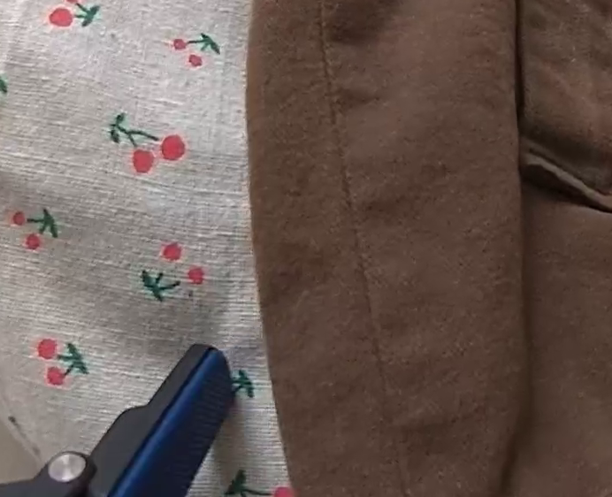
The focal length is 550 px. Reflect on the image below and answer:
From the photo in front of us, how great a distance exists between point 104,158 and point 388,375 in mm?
73

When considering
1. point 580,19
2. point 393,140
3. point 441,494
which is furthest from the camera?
point 580,19

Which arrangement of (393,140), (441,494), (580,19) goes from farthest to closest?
1. (580,19)
2. (393,140)
3. (441,494)

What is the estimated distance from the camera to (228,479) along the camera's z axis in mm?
108

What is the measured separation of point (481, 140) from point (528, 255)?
3.3 centimetres

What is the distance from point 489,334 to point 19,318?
0.099 m

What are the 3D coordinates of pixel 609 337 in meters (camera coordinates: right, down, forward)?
(0.078, 0.025, 0.125)

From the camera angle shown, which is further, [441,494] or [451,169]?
[451,169]

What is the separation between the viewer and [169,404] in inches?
3.64

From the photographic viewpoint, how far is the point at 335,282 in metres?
0.101

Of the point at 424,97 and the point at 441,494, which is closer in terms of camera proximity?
the point at 441,494

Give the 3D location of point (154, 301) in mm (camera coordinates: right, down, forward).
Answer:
(-32, 11, 111)

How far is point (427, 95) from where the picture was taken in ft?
0.380

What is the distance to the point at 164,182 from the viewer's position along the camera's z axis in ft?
0.375

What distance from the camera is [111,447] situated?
0.267 ft

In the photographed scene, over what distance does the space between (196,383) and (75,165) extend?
0.052 meters

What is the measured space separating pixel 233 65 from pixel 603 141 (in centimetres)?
10.6

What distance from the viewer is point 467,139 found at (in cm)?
11.4

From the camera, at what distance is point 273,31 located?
0.113 meters

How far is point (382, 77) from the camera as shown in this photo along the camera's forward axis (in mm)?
116

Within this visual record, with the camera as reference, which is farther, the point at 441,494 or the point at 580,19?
the point at 580,19

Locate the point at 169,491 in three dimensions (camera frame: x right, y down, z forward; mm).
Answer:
(-25, 41, 85)

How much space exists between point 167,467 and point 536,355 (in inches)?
3.40
